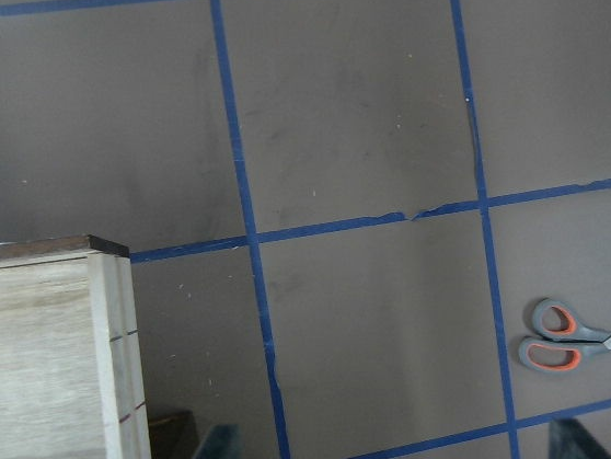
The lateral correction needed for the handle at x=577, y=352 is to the right.
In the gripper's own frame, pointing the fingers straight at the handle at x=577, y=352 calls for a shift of 223 millimetres right and 89 millimetres down.
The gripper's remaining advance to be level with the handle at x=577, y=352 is 374 millimetres.
